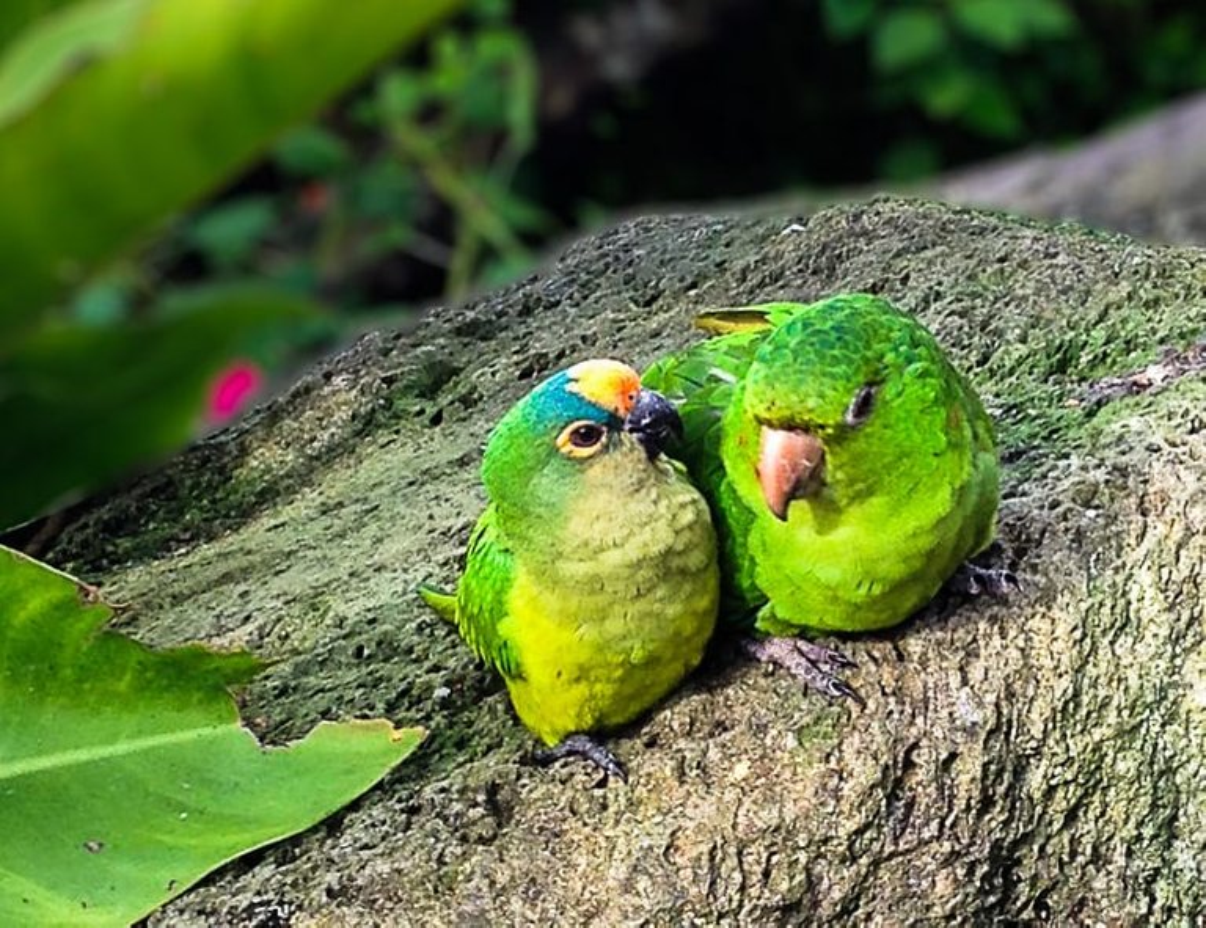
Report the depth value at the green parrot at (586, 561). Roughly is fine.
In this image, the depth of the green parrot at (586, 561) is roughly 76 cm.

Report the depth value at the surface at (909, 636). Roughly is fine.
In this image, the depth of the surface at (909, 636) is roughly 82 cm.

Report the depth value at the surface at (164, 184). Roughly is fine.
In this image, the depth of the surface at (164, 184) is roughly 39 cm.

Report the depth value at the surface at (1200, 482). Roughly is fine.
In this image, the depth of the surface at (1200, 482) is roughly 86 cm.

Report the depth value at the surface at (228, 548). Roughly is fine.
In this image, the depth of the surface at (228, 548) is roughly 95 cm.

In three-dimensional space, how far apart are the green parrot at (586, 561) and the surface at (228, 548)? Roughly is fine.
Measured point to point, the green parrot at (586, 561) and the surface at (228, 548) are 24 cm apart.

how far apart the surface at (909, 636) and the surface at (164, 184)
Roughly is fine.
The distance of the surface at (909, 636) from the surface at (164, 184) is about 48 cm.

